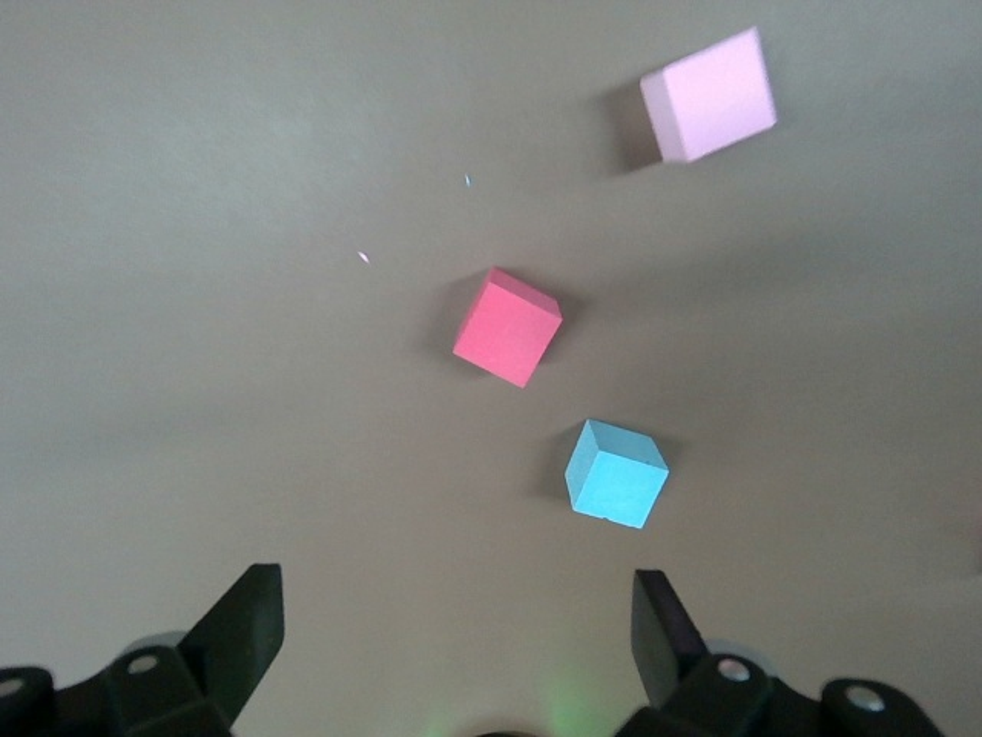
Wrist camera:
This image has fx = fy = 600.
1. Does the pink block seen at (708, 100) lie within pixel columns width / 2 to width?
yes
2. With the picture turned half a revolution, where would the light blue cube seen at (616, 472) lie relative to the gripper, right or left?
left
